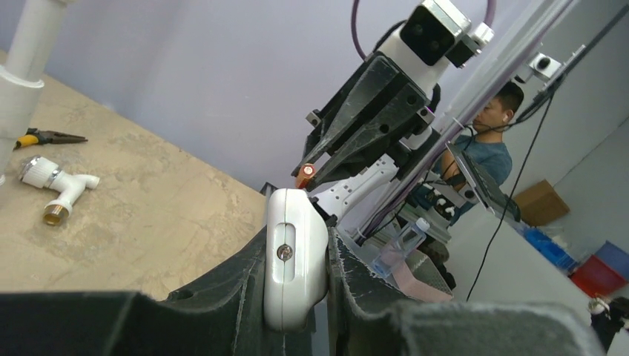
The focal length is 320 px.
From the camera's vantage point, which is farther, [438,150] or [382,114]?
[438,150]

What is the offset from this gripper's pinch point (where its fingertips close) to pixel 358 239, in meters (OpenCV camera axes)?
(0.117, 0.139, 0.745)

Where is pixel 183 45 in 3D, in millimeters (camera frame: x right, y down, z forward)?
(-299, -297, 695)

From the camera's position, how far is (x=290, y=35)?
70.4 cm

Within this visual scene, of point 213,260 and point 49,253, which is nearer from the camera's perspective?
point 49,253

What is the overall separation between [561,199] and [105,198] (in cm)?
315.2

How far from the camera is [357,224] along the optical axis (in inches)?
35.79

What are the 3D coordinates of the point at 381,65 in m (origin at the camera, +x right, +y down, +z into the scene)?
(0.052, -0.096, 0.265)

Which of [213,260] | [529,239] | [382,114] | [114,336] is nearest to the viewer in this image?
[114,336]

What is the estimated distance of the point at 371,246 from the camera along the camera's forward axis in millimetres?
944

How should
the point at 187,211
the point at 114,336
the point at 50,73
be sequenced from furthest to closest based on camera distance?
1. the point at 50,73
2. the point at 187,211
3. the point at 114,336

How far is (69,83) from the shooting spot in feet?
2.317

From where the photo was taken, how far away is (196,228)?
55.2 cm

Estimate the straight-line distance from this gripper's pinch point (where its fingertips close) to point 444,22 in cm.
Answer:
19.7

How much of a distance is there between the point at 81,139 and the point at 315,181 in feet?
1.663

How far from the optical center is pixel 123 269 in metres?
0.408

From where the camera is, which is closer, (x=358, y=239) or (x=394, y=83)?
(x=394, y=83)

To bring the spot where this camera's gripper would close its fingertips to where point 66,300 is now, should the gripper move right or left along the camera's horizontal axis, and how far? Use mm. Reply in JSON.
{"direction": "left", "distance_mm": 18}

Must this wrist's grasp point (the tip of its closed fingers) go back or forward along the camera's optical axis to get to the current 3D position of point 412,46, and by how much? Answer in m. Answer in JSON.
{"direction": "forward", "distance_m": 0.119}

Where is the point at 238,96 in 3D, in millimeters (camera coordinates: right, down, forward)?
(-192, -198, 752)

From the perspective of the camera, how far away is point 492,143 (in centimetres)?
147.6

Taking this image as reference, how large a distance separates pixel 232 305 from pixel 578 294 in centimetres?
253.7

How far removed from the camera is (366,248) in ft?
2.997

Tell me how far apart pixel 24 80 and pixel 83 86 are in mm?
504

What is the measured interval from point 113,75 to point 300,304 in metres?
0.808

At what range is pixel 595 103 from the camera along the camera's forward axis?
2.437m

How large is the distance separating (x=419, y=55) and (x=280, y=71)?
20.40 inches
